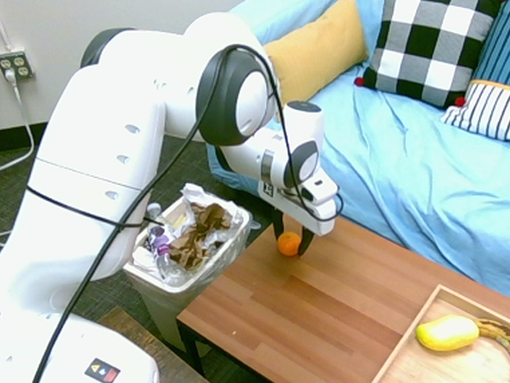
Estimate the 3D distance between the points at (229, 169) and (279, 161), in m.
0.106
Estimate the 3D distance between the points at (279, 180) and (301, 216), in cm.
18.1
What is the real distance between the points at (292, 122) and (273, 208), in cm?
27.1
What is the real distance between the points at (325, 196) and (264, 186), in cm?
17.6
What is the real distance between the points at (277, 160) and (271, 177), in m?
0.037
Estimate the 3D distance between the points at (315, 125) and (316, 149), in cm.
4.7
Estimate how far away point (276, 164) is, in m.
0.958
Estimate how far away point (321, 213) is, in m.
1.082
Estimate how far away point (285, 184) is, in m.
0.975
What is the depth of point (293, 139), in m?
0.968
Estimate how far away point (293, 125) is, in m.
0.983
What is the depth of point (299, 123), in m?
0.984
